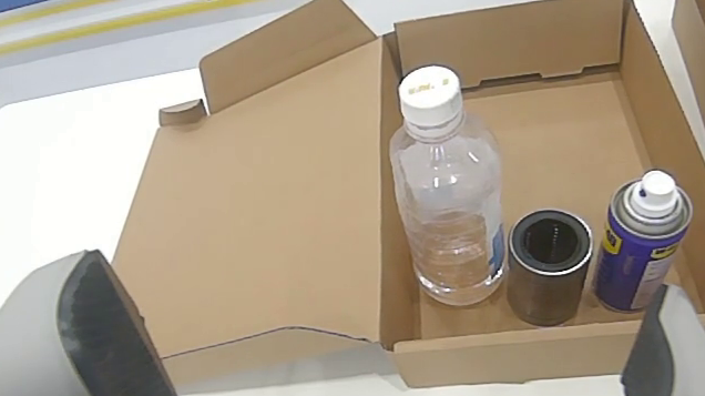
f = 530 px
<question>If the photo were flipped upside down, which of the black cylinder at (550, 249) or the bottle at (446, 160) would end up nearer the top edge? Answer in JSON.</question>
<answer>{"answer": "the black cylinder"}</answer>
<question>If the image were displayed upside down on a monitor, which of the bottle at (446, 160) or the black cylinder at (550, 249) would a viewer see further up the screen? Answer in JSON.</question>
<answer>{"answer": "the black cylinder"}</answer>
